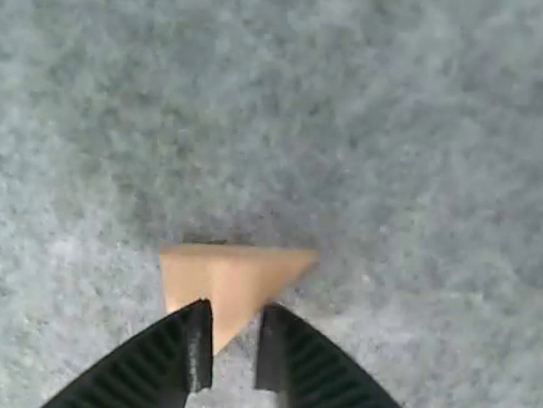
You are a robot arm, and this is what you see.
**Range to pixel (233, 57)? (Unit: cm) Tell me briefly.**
The range from the camera to pixel (233, 57) is 11.4 cm.

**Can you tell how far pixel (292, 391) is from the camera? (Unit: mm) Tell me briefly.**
The depth of pixel (292, 391) is 96 mm.

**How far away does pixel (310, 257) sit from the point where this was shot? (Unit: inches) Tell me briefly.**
Pixel (310, 257) lies at roughly 4.9 in from the camera.

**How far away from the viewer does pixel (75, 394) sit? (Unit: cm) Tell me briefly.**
The camera sees pixel (75, 394) at a depth of 9.1 cm.

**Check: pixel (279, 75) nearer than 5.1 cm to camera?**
no

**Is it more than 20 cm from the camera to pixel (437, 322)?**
no

